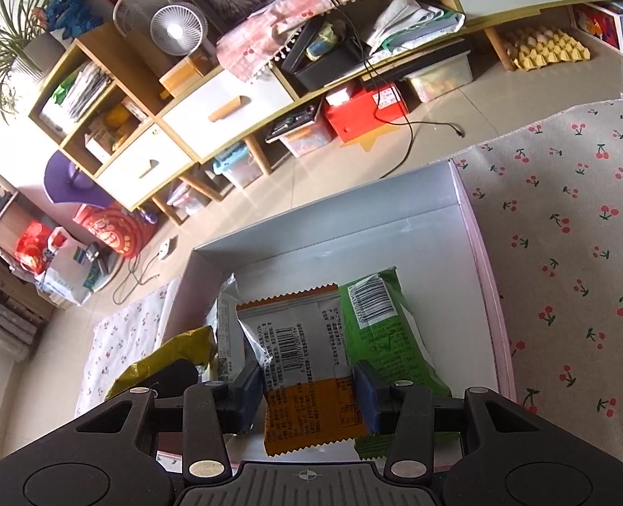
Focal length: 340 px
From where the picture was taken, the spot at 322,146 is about one thousand seventy millimetres away.
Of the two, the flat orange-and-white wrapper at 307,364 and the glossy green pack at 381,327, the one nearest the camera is the flat orange-and-white wrapper.
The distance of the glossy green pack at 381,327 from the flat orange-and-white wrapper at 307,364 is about sixty-seven millimetres.
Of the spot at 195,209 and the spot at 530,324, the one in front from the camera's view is the spot at 530,324.
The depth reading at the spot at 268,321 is one hundred twenty-one millimetres.
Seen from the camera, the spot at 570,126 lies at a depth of two hundred thirty-one millimetres.
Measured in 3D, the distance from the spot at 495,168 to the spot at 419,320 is one hundred forty-seven millimetres.
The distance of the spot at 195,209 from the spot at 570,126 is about one thousand two hundred fifty-seven millimetres.
